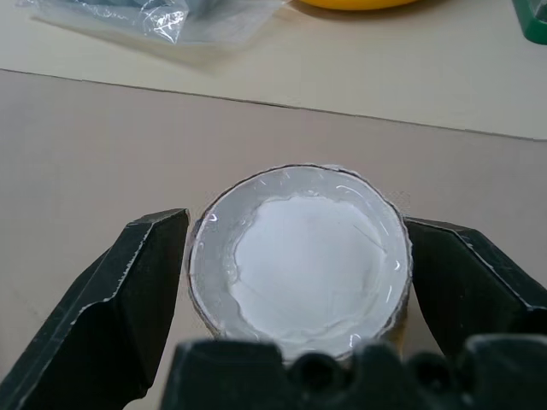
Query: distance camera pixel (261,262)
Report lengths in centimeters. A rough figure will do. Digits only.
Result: 8
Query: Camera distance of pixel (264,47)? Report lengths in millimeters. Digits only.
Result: 277
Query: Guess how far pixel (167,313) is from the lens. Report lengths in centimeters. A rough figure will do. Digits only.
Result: 8
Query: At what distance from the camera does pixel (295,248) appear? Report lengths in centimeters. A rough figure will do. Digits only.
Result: 8
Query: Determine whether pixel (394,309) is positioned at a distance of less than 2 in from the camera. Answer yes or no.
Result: No
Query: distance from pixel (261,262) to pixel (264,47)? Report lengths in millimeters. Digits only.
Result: 242
